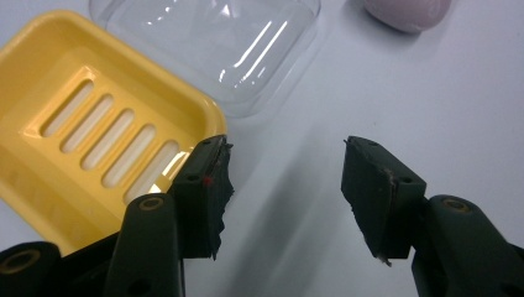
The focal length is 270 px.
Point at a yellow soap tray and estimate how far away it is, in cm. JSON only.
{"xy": [106, 121], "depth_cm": 15.8}
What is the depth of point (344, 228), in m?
0.14
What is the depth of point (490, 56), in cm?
16.2
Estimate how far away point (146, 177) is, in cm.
14.8
